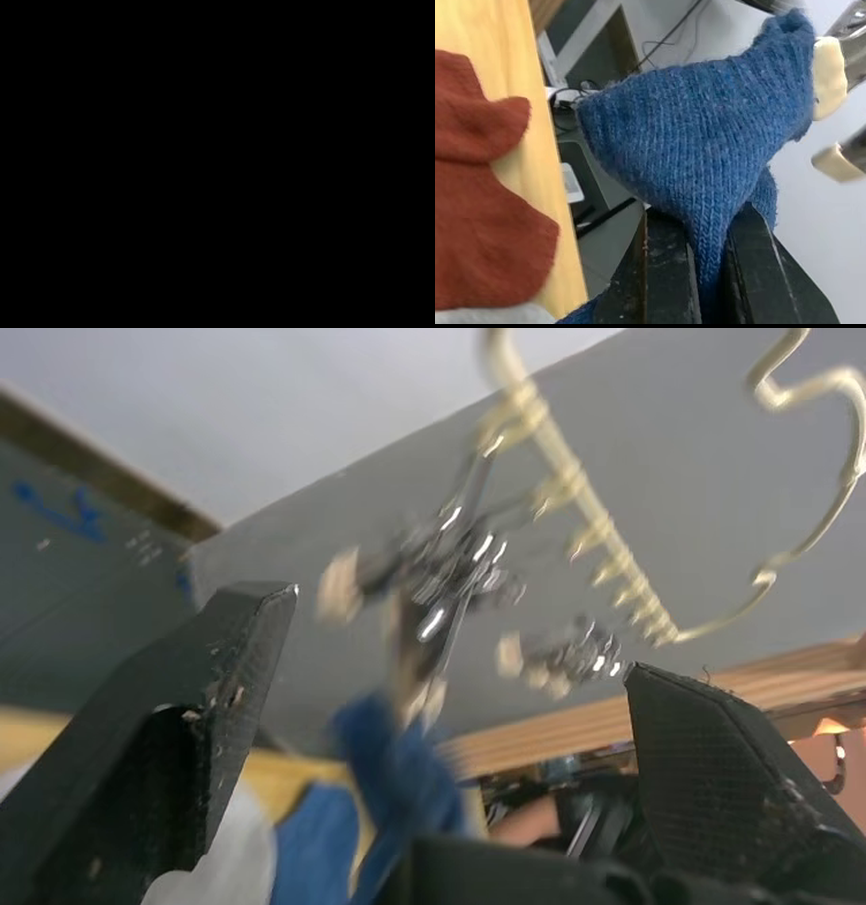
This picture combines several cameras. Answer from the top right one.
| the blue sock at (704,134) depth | 0.09 meters |
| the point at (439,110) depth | 0.28 meters |
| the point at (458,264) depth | 0.25 meters |
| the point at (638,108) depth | 0.09 meters |
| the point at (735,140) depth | 0.09 meters |
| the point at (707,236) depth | 0.08 meters |
